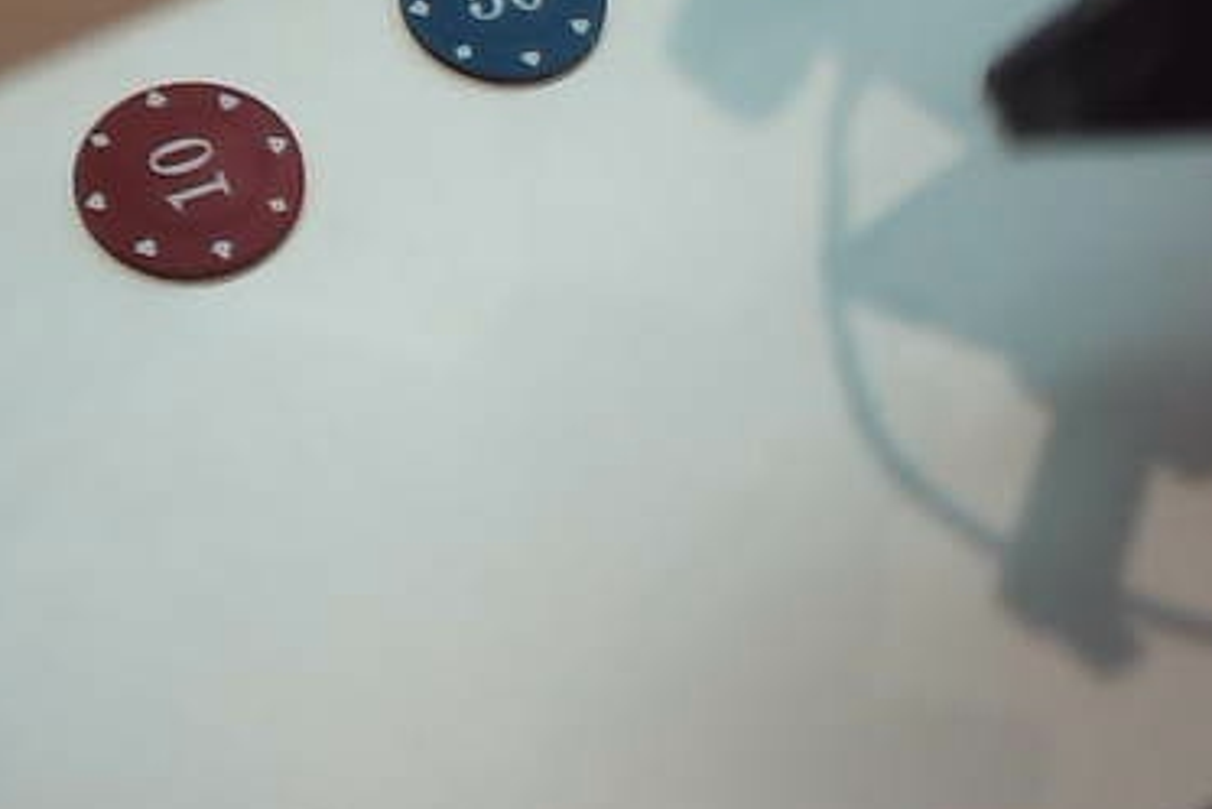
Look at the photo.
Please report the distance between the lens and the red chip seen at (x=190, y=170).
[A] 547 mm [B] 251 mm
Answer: B
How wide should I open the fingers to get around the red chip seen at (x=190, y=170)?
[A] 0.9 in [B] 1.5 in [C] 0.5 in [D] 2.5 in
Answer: B
